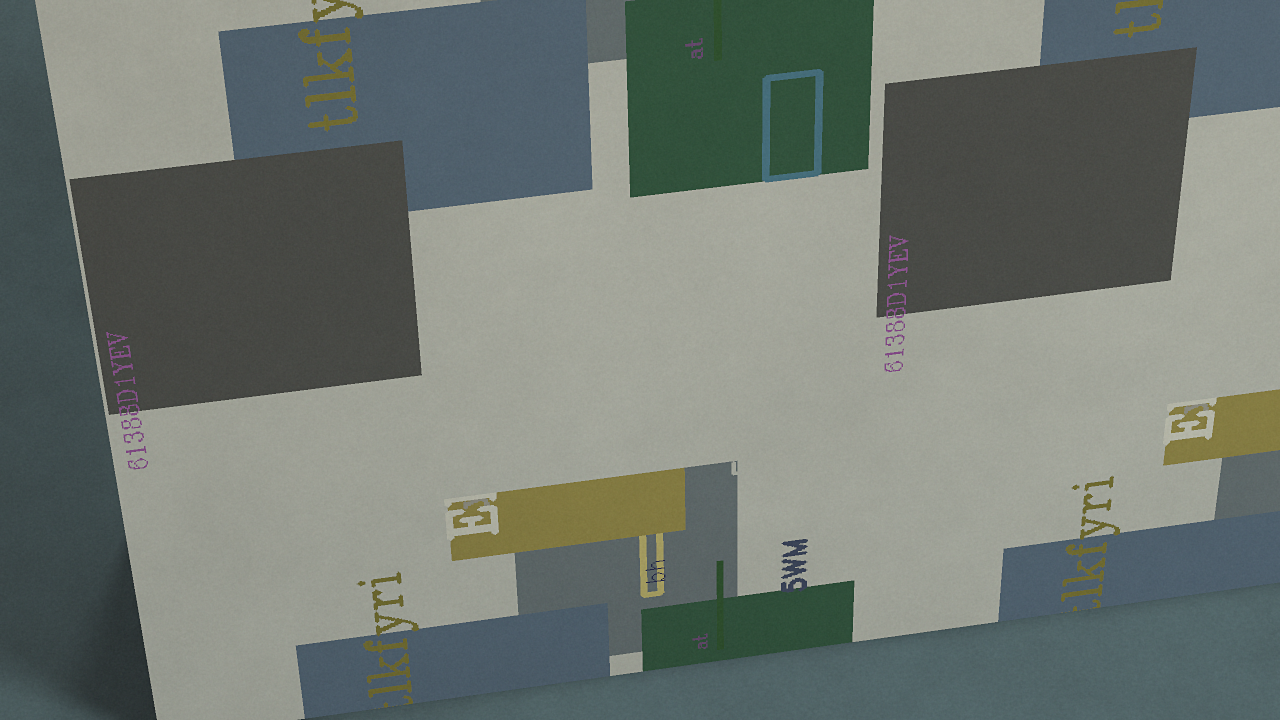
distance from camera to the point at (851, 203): 48.4 centimeters
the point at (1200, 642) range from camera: 54.5 centimeters
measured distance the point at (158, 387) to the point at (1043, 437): 15.0 centimeters
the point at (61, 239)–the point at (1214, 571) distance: 25.0 centimeters
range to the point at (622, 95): 46.4 centimeters
